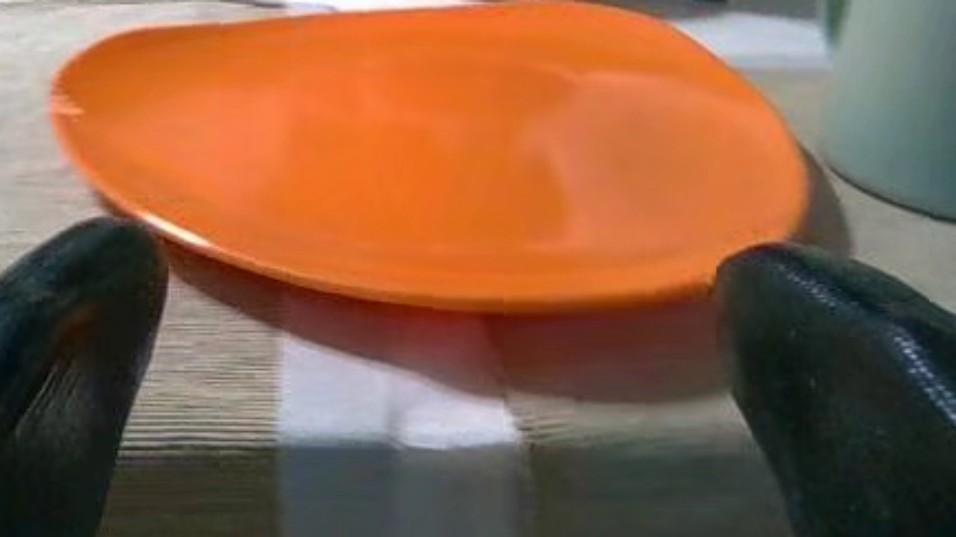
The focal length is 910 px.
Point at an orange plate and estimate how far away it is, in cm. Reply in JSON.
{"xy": [497, 156], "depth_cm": 28.5}
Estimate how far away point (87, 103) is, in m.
0.290
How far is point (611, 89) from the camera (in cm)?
33.0
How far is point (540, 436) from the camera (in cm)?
17.4
